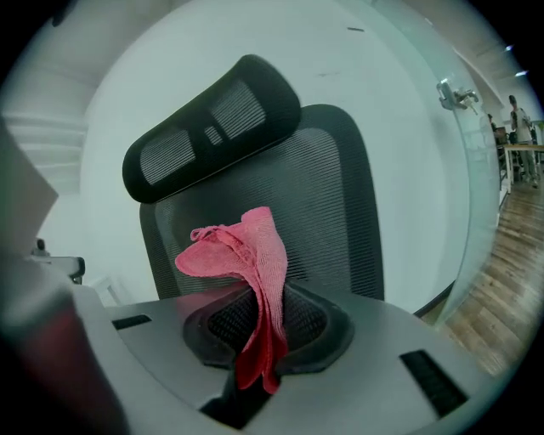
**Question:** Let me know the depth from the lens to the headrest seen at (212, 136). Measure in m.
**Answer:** About 0.173m

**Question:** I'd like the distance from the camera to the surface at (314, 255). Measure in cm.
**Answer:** About 18.4cm

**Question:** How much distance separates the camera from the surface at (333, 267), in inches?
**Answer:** About 6.8in

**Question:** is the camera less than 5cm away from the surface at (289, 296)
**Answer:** Nope

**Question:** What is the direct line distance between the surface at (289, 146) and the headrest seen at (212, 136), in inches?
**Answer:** About 4.8in

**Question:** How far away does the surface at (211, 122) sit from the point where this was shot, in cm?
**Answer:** About 16.5cm

